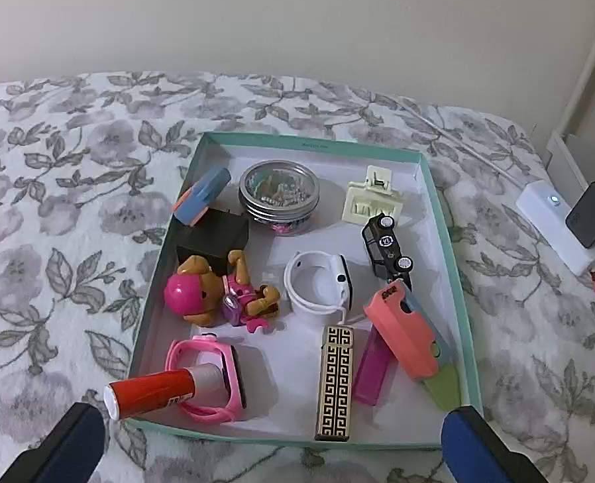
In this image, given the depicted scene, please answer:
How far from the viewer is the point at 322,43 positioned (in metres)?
0.54

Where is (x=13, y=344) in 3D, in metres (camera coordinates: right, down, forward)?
(-0.225, 0.077, 0.259)

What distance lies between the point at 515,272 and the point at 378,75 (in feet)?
1.17

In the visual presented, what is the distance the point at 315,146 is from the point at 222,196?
0.11 m

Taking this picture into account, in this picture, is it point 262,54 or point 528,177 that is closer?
point 528,177

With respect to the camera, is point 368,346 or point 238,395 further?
point 368,346

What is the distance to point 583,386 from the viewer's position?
28.2 cm

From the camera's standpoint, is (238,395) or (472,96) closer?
(238,395)

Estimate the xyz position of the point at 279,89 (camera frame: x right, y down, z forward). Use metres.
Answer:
(-0.022, -0.211, 0.536)

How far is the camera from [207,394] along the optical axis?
0.24 meters

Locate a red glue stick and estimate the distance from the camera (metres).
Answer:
(152, 391), 0.208 metres

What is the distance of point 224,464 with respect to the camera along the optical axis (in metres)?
0.23

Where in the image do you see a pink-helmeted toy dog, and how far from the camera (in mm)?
(211,293), 275 mm

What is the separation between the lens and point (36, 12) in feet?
1.63

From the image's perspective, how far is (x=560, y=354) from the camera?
0.30 metres

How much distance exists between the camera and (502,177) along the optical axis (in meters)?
0.46

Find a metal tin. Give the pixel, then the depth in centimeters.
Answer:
(279,195), 34.6 centimeters

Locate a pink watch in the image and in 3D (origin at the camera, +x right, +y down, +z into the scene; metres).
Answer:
(235,393), at (-0.038, 0.094, 0.237)

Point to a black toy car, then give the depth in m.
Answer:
(387, 246), 0.318 m

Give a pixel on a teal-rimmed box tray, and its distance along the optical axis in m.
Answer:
[458, 311], 0.295 m

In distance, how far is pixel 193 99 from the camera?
507mm

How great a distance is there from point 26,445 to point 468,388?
31.5 cm

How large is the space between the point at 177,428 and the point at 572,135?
727mm
